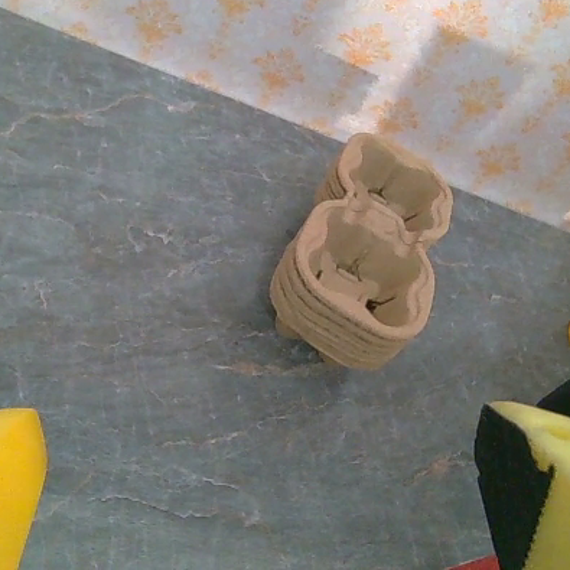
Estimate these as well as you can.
1. Before I do anything, I need to know how wide the brown cup carrier is. Answer in cm.
Somewhere near 10.7 cm.
2. Distance of the brown cup carrier from the lens in cm?
Somewhere near 44.5 cm.
